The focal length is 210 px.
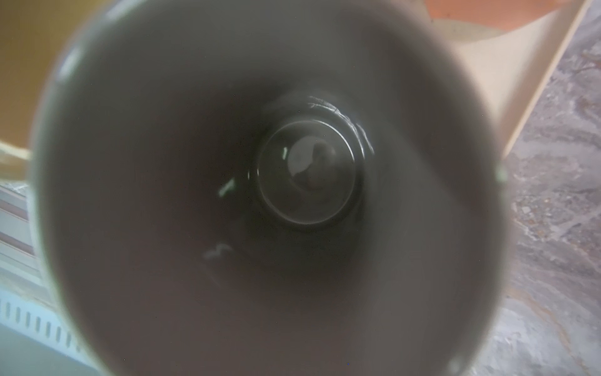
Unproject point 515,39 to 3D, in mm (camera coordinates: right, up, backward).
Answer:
(121, 76, -119)

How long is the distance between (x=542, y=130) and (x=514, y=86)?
3.2 cm

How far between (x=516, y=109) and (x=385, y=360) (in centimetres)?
14.9

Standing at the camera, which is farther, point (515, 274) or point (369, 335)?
point (515, 274)

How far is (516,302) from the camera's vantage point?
146mm

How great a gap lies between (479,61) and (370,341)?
0.15 m

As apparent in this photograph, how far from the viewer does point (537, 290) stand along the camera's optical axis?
143 millimetres

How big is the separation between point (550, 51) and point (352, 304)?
16.3 cm

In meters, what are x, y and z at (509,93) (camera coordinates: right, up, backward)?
(0.122, 0.049, -0.124)

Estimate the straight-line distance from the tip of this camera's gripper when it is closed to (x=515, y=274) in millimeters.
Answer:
154

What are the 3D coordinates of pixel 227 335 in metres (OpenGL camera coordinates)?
(-0.023, -0.045, -0.066)

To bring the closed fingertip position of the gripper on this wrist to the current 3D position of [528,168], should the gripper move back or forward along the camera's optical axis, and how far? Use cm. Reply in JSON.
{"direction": "forward", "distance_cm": 3.8}

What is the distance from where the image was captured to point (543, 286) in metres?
0.14

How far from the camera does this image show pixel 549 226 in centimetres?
13.6

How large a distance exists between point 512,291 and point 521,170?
79 mm

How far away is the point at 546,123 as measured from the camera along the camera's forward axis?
0.13 meters

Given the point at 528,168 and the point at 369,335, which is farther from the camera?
the point at 528,168

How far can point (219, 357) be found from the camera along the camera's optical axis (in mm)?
61

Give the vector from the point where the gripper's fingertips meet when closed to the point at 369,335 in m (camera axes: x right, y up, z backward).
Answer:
(0.021, 0.008, 0.031)

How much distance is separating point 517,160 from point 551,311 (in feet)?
0.34

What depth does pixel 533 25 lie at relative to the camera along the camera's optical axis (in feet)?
0.39

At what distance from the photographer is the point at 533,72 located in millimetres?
118

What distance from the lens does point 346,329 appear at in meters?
0.07
